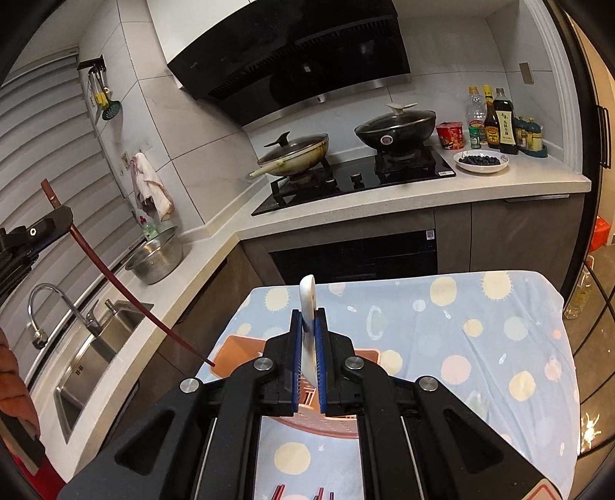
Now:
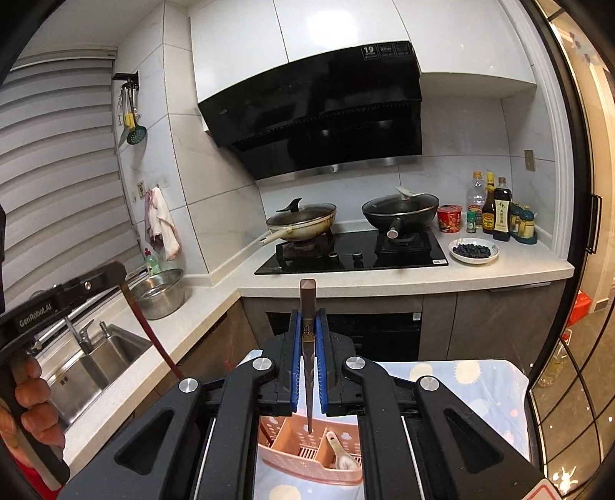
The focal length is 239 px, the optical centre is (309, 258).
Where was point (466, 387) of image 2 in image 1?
[498, 303]
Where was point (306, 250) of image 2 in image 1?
[303, 183]
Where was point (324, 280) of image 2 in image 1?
[324, 205]
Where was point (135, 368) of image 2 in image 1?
[138, 334]
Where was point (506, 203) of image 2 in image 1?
[509, 113]
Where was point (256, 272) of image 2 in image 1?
[253, 213]
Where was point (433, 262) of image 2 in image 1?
[439, 174]
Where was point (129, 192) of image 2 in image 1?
[115, 167]
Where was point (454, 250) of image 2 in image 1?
[461, 161]
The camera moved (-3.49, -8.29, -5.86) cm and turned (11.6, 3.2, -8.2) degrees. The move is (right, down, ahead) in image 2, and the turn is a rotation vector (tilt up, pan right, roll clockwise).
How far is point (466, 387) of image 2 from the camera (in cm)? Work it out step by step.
Same point in image 1: (498, 303)
Lens distortion: too large to triangulate
Depth ≈ 36.0 cm
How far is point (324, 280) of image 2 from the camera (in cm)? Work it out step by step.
Same point in image 1: (324, 205)
Lens distortion: small
Without the rotation = (324, 205) rotated by (-11.6, -3.2, 8.2) degrees = (314, 256)
Disparity in y = 256 − 280 = -24 px
Pixels from centre = 256 − 258 = -2 px
Depth = (focal length × move down − pixels from centre × move ahead) ÷ disparity = (239 × (-8.29) − (-2) × (-5.86)) ÷ (-24) = (-1981.31 − 11.72) ÷ (-24) = -1993.03 ÷ (-24) = 83.0 cm
